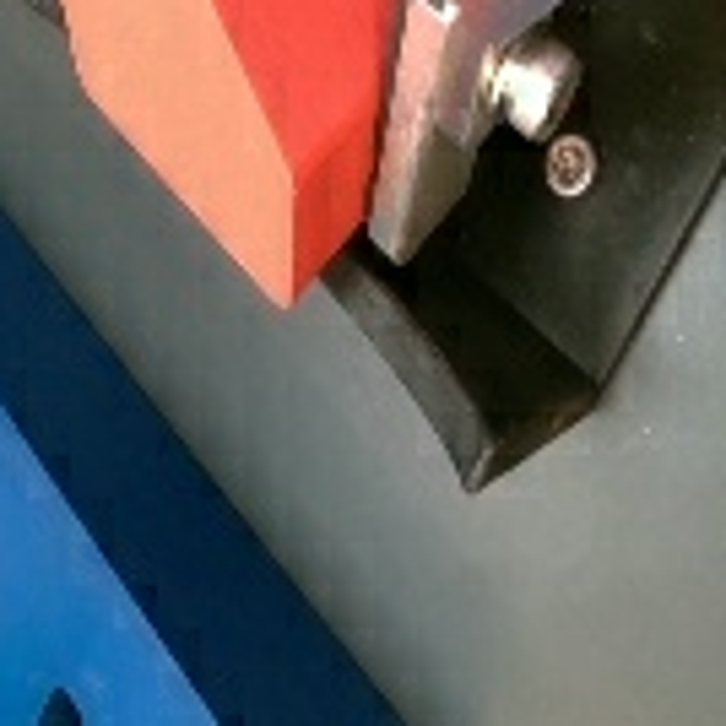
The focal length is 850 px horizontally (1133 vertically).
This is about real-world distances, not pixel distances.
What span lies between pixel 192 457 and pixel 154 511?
2.8cm

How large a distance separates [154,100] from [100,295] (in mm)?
123

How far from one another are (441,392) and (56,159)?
6.51 inches

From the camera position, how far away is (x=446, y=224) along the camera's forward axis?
188 millimetres

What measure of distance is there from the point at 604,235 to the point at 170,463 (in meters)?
0.11

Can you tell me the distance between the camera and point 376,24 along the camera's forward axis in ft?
0.40

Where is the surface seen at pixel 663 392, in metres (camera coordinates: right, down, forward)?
(0.058, 0.004, 0.180)

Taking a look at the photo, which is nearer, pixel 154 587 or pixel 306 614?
pixel 154 587

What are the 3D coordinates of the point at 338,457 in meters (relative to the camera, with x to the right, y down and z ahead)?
(-0.006, 0.017, 0.211)

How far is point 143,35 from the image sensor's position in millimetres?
120

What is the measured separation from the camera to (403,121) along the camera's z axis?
0.393 ft

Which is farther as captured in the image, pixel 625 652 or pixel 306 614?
pixel 306 614

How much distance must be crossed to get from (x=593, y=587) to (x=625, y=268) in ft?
0.17

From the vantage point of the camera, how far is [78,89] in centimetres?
24.2

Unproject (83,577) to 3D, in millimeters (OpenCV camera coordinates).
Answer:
(-61, 35, 183)

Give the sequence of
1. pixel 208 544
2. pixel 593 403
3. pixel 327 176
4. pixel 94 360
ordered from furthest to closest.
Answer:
pixel 94 360 → pixel 208 544 → pixel 593 403 → pixel 327 176

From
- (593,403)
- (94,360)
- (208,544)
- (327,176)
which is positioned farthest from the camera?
(94,360)

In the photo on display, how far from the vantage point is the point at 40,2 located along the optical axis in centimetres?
15.8

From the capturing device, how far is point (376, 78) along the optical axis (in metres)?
0.12

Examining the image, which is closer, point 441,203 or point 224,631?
point 441,203

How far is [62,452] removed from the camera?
195 millimetres

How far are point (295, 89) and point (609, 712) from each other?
125 millimetres

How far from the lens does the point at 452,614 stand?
0.660ft
